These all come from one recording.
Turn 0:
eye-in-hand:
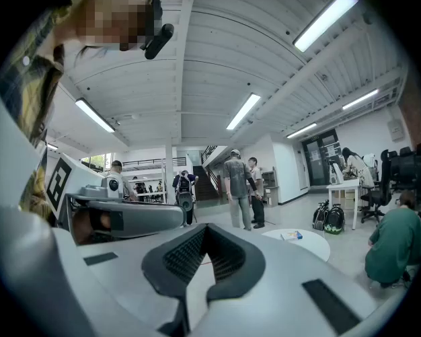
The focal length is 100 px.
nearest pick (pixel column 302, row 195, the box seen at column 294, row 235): The box seen at column 294, row 235.
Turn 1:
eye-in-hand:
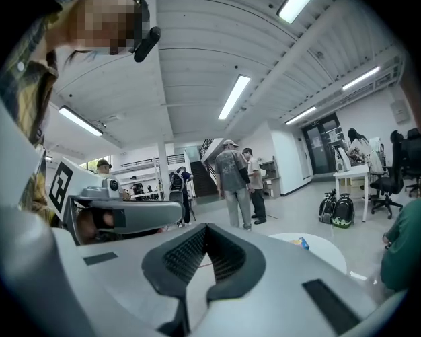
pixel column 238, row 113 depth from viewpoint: 2.8 meters.
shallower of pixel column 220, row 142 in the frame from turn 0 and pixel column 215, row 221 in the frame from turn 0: Pixel column 215, row 221 in the frame from turn 0.
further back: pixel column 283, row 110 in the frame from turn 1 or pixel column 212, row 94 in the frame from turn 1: Pixel column 283, row 110 in the frame from turn 1.
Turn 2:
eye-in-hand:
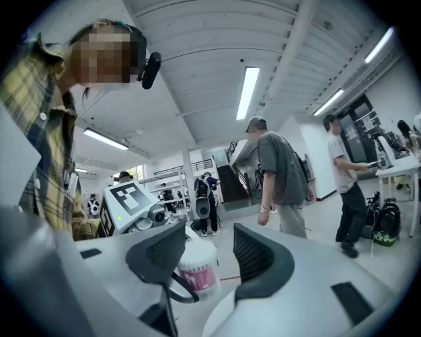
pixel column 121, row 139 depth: 2.2 meters.
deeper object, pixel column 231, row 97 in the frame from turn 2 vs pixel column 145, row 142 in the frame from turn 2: Pixel column 145, row 142 in the frame from turn 2.
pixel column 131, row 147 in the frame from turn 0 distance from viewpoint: 3.0 meters.
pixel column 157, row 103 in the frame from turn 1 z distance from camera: 1.8 meters.
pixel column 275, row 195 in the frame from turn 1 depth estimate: 3.1 meters.
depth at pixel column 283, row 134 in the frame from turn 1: 3.4 meters.
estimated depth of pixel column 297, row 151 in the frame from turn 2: 2.7 meters.
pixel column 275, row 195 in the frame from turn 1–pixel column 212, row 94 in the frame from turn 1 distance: 3.5 meters.
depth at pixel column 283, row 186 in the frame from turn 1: 3.0 meters.
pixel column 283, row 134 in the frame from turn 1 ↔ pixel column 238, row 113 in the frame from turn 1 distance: 2.1 meters.
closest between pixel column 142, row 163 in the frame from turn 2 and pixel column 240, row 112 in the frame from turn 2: Pixel column 240, row 112 in the frame from turn 2.
